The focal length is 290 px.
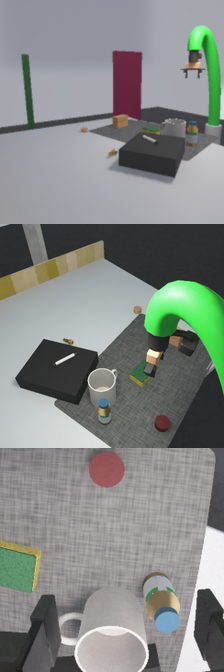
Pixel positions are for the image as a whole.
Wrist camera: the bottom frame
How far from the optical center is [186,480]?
0.389 m

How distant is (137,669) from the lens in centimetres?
36.3

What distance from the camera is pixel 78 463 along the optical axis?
38.5cm

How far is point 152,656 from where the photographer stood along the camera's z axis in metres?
0.442

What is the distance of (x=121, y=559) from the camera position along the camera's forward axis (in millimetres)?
429
